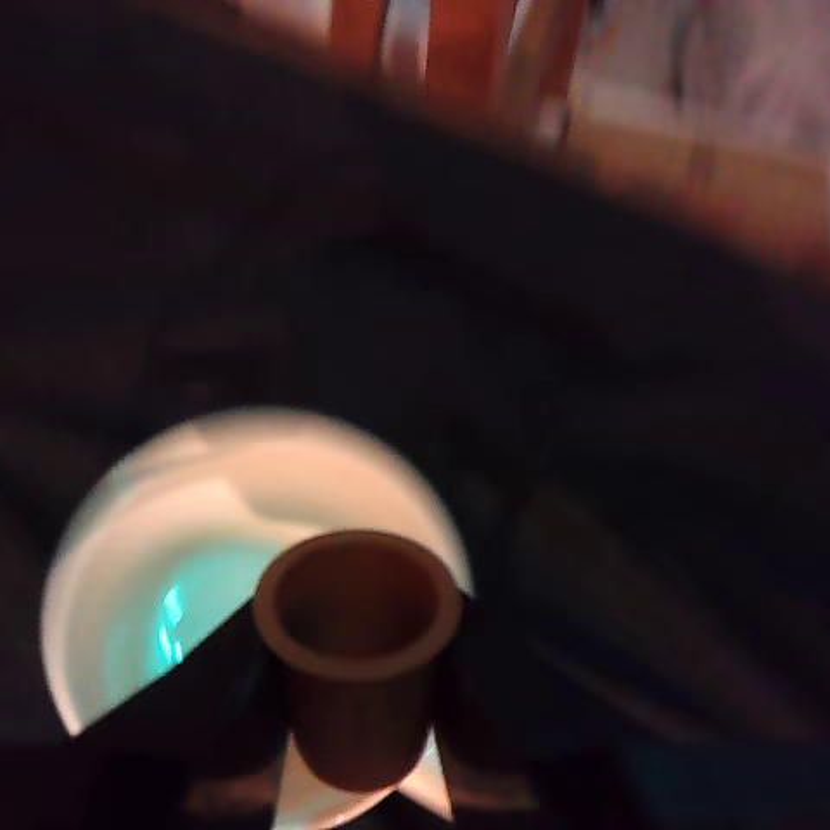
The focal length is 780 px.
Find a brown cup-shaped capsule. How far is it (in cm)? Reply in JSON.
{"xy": [355, 606], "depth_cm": 11.3}
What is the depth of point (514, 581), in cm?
23.7
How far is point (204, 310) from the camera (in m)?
0.266
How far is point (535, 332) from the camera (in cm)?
27.5
